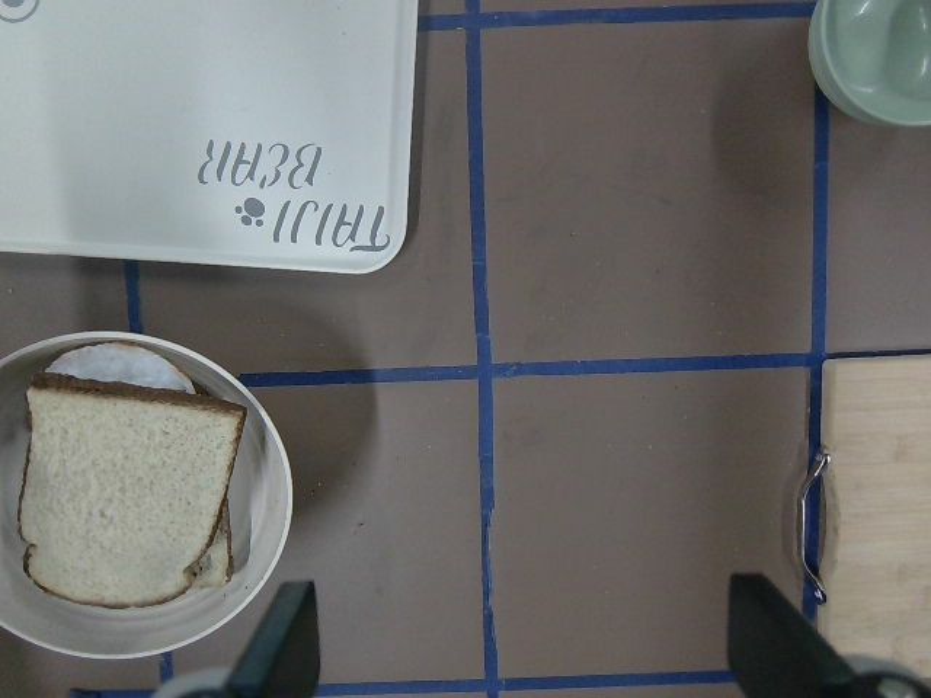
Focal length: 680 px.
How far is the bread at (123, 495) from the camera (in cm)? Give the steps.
True span ≈ 12.4 cm
Endpoints: (23, 481), (220, 510)
Span in pixels = √((220 − 23)² + (510 − 481)²) = 199 px
Depth = focal length × true span / span in pixels = 680 × 12.4 / 199 = 42.4 cm
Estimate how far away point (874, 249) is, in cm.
47.2
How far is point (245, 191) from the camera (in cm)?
46.6
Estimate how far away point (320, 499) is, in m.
0.49
